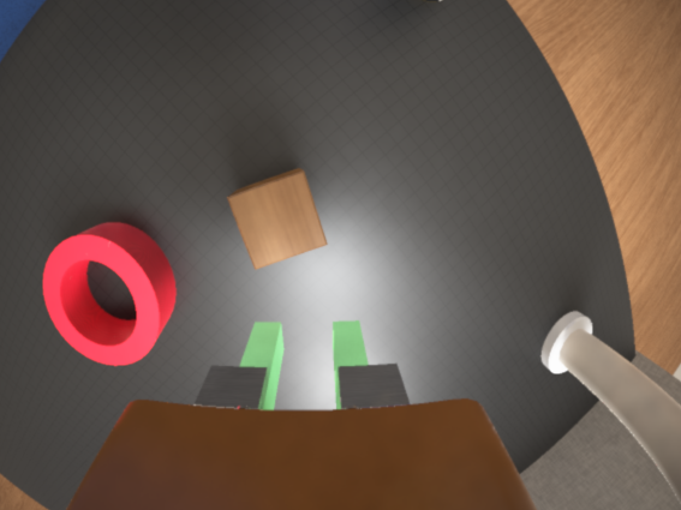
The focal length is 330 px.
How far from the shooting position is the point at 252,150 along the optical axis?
0.245 metres

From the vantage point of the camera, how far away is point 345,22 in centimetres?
22.5

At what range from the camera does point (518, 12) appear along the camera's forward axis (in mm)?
960

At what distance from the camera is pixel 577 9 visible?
38.64 inches

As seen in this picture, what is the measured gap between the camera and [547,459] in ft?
1.544

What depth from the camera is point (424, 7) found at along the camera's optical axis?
0.230 meters

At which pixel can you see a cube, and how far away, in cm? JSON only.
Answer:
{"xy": [278, 219], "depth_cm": 21.2}

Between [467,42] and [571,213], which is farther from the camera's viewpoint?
[571,213]

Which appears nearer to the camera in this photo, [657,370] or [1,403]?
[1,403]

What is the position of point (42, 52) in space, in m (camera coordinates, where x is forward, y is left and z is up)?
(0.172, 0.275, 0.191)

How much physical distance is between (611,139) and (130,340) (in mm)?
1969

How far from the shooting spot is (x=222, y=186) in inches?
9.77

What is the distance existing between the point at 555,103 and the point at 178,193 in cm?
38.6

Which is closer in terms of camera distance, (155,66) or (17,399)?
(155,66)

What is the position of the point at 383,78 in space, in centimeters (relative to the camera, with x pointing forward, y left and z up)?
(24.5, -3.7, 14.7)

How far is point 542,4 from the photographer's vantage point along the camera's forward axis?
0.958m

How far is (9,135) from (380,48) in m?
0.362

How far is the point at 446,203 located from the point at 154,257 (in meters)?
0.256
